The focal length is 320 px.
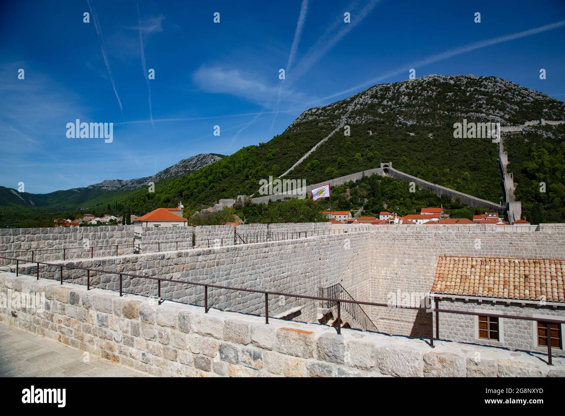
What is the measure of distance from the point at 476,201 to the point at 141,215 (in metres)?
53.6

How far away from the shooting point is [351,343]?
2832mm

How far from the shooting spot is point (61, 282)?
4.88 meters

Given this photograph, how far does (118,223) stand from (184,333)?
4933cm

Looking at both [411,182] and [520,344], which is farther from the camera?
[411,182]

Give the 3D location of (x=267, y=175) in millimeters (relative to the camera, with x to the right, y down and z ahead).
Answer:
(-3550, -7549, 74125)

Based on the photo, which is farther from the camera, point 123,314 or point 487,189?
point 487,189

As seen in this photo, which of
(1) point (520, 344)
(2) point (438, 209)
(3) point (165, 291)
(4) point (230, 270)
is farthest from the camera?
(2) point (438, 209)

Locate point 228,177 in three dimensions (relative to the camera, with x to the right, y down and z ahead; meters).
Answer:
(-12.69, -7.14, 76.19)

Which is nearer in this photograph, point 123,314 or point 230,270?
point 123,314

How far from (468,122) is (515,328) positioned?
78130 millimetres

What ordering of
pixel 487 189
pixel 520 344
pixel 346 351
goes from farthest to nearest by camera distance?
pixel 487 189, pixel 520 344, pixel 346 351

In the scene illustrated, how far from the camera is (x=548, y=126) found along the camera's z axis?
2665 inches

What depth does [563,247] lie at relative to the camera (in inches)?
499

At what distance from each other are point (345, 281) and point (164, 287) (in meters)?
9.02

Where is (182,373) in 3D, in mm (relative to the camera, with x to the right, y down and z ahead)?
(-1120, 1844, 3602)

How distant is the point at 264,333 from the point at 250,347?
0.22 meters

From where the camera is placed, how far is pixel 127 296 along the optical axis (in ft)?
13.8

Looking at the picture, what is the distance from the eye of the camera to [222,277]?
27.0 feet

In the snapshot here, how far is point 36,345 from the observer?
4535 mm

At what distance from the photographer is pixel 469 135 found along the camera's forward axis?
2864 inches

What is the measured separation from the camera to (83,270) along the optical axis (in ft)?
20.2
